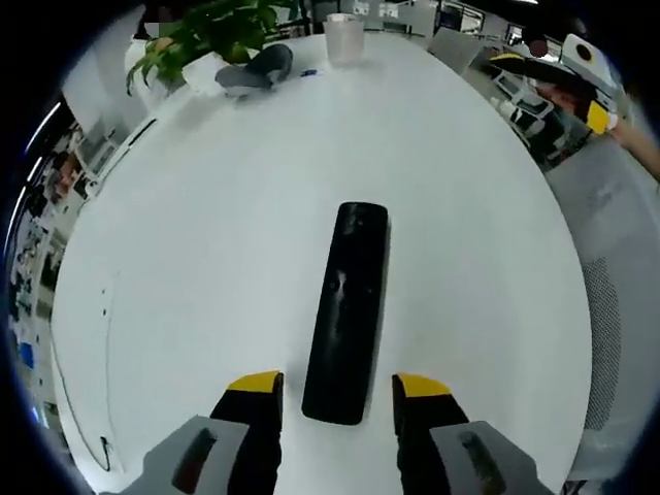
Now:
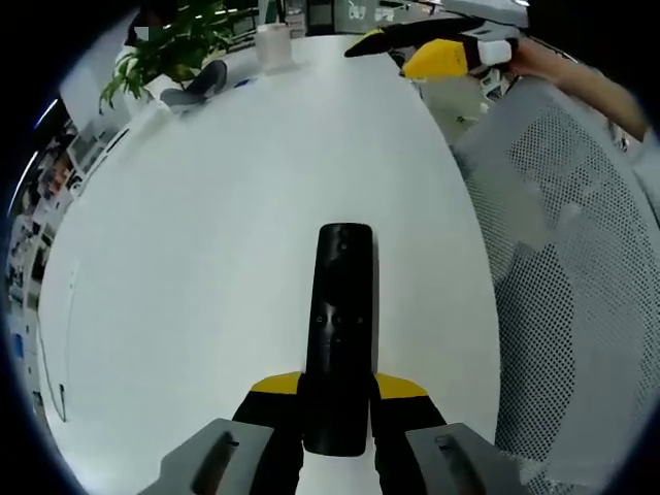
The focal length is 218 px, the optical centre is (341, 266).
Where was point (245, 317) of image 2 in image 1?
[475, 342]
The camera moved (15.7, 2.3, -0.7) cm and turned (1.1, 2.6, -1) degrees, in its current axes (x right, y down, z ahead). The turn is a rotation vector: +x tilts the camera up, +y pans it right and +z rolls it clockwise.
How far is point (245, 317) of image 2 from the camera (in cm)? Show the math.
In image 1: (475, 342)
Lens distortion: too large to triangulate
Depth by eye ≈ 13.9 cm
